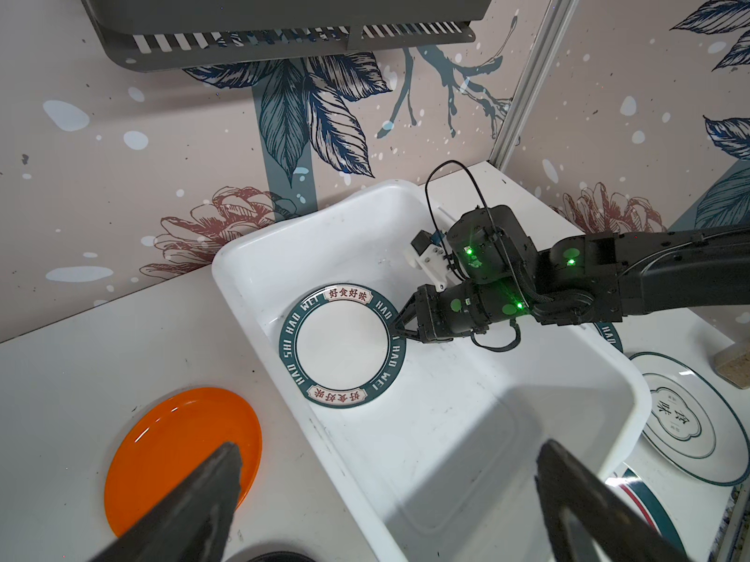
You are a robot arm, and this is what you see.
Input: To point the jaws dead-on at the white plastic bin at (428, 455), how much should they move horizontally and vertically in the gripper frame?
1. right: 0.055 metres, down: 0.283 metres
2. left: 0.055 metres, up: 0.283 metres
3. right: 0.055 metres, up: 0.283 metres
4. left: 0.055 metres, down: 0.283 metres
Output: 1
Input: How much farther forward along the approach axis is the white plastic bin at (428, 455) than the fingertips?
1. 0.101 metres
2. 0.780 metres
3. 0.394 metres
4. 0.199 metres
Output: 4
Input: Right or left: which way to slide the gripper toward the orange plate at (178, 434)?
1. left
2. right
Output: 1
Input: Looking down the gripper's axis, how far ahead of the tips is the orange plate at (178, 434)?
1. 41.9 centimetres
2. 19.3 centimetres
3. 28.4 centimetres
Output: 2
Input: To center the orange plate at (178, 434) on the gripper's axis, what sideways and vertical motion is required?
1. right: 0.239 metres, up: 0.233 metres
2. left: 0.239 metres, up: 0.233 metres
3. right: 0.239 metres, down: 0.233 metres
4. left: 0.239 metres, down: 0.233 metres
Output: 4
